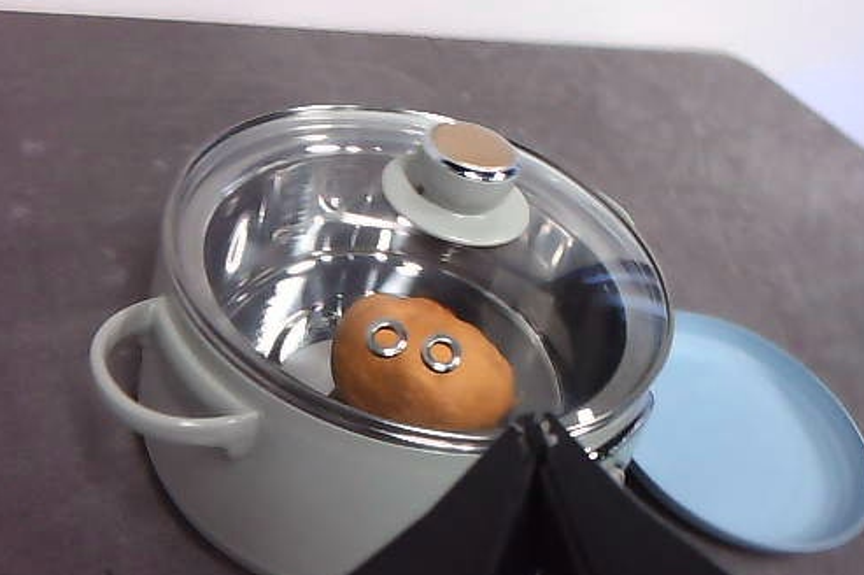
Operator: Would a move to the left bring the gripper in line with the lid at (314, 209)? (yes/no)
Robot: Yes
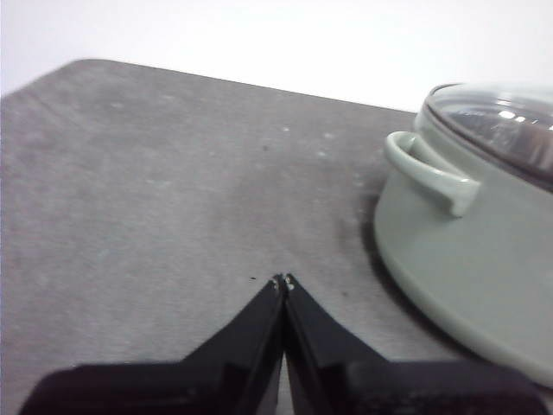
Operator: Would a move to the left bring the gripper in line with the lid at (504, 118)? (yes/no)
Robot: No
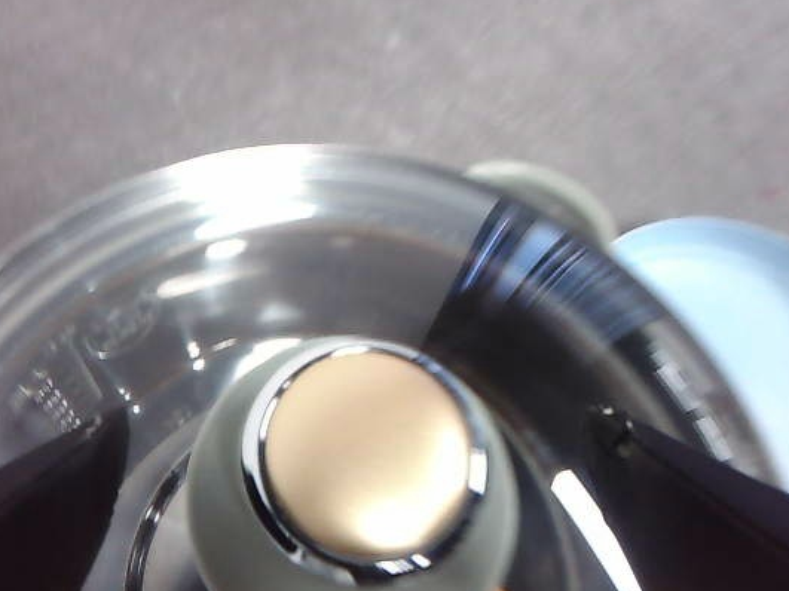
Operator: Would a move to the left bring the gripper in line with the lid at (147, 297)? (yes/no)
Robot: Yes
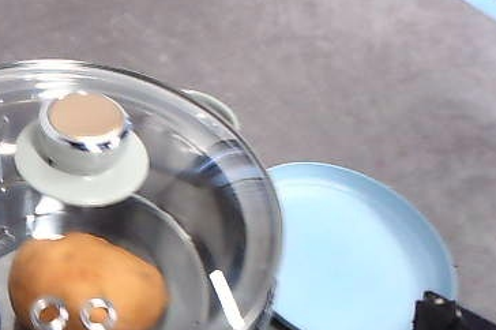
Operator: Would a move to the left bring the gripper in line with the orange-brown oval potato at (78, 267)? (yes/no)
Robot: Yes
